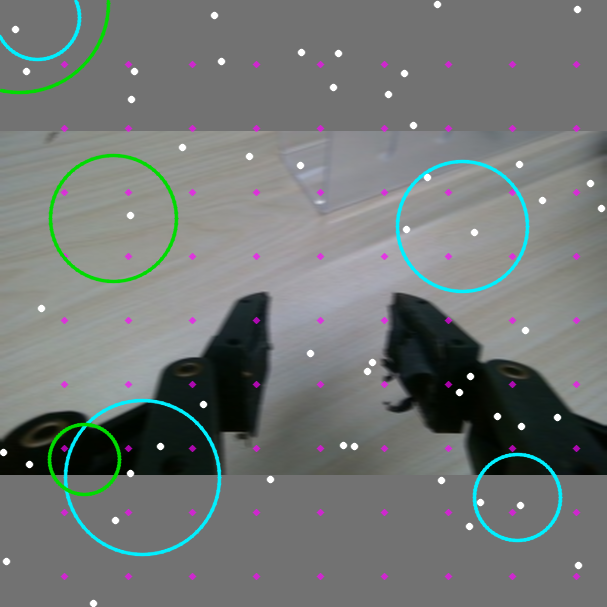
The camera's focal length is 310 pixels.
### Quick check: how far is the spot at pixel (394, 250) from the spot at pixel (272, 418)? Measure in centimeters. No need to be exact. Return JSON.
{"estimate_cm": 11}

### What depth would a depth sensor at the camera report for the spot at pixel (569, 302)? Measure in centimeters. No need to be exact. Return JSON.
{"estimate_cm": 16}

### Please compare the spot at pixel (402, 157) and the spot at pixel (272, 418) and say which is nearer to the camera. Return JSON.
{"estimate": "spot at pixel (272, 418)"}

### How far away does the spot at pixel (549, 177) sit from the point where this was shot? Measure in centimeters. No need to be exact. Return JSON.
{"estimate_cm": 21}

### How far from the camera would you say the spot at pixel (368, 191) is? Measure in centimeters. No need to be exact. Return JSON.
{"estimate_cm": 19}

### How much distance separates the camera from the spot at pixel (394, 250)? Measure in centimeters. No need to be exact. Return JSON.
{"estimate_cm": 18}

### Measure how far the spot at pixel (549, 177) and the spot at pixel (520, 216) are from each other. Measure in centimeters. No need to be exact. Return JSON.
{"estimate_cm": 5}

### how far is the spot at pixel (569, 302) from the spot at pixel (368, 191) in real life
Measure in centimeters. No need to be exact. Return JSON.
{"estimate_cm": 13}

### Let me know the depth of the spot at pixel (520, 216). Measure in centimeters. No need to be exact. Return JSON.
{"estimate_cm": 19}

